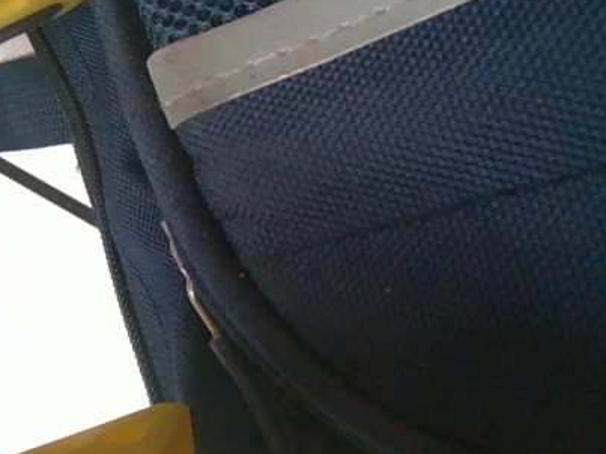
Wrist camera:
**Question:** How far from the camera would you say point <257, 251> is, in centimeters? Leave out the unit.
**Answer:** 7.6

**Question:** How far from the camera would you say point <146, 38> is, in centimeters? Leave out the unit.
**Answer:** 7.4

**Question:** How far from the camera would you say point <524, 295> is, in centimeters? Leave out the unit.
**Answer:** 6.6

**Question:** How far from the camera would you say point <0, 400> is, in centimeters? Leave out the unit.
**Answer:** 15.9

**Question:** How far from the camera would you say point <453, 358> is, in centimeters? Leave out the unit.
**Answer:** 6.9

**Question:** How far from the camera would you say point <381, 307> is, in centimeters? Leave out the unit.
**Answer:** 7.0

